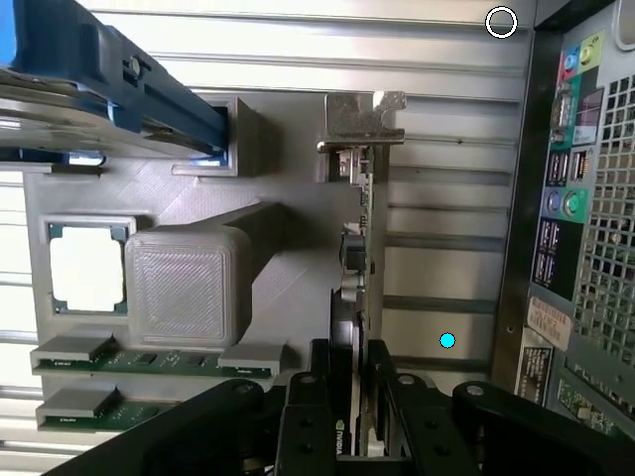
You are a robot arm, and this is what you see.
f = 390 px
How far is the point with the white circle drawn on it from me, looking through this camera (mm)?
215 mm
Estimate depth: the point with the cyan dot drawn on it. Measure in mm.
245 mm
